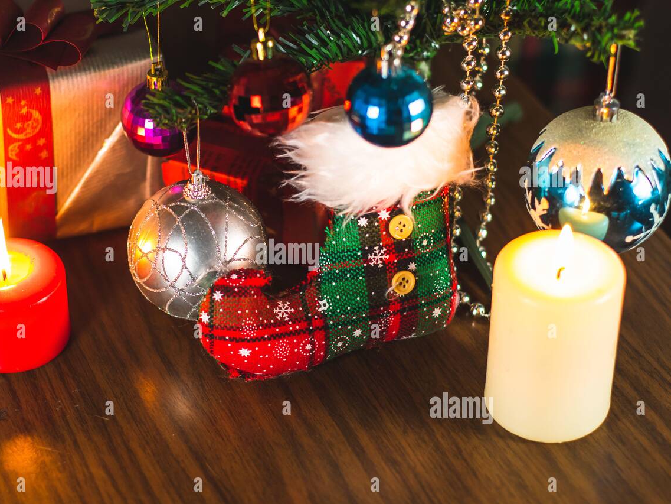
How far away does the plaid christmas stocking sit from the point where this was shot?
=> About 83.3 centimeters
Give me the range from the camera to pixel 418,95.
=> About 74.0 centimeters
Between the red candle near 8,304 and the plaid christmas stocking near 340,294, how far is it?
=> About 17.8 centimeters
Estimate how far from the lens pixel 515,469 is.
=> About 80.7 centimeters
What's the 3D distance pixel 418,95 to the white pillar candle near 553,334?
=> About 14.0 centimeters
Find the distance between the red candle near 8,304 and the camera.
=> About 83.3 centimeters
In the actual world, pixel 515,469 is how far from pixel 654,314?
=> About 15.5 centimeters
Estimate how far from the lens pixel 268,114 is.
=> About 76.2 centimeters
